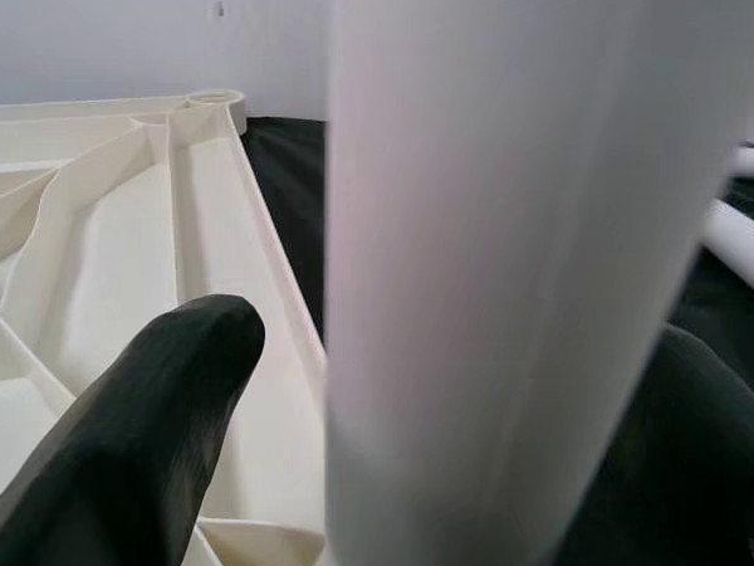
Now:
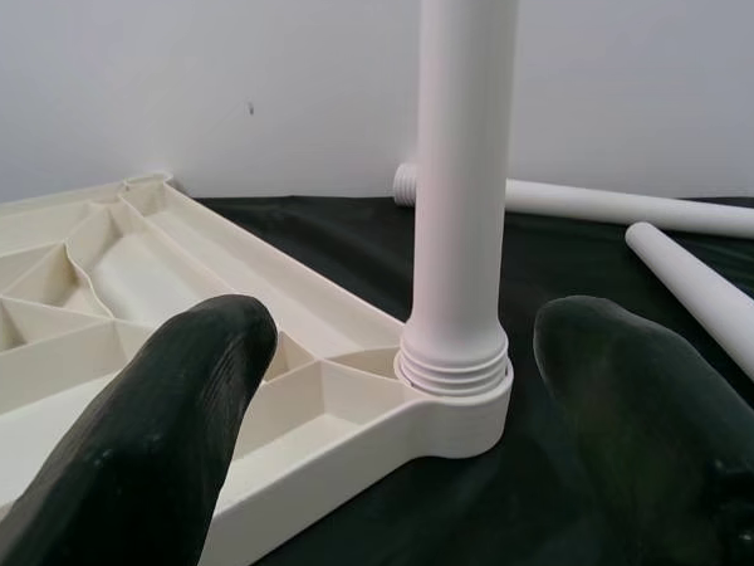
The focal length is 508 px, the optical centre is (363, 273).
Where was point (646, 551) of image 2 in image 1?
on the gripper
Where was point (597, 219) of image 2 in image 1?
hidden
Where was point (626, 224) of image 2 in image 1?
hidden
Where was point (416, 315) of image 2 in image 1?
moved
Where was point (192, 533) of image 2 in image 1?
on the gripper
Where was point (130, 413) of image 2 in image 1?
on the gripper
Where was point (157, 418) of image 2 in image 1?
on the gripper
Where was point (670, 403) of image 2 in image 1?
on the gripper
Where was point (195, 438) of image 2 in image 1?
on the gripper
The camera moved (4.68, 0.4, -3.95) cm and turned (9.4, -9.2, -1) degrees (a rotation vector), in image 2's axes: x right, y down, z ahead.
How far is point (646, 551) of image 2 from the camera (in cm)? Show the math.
In image 1: it moves with the camera, so can't triangulate
Estimated depth ≈ 6.5 cm
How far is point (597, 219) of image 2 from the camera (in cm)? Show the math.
In image 1: hidden, so can't triangulate
Estimated depth ≈ 50.5 cm
